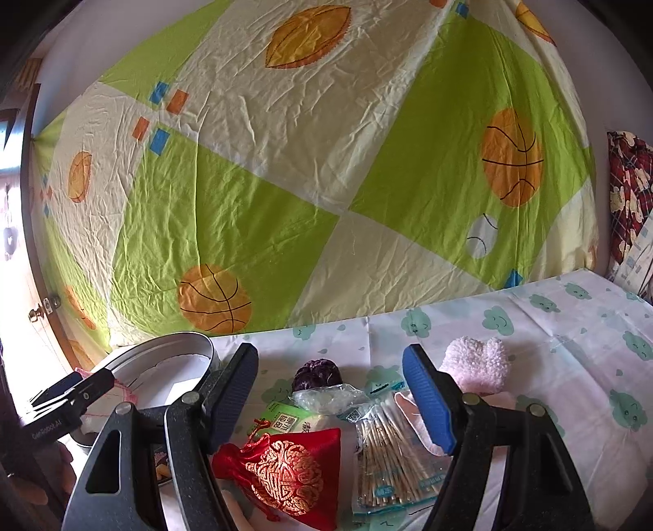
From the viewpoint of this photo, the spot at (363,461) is 0.156 m away.
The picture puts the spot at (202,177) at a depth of 0.316 m.
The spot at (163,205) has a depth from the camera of 0.333 m.
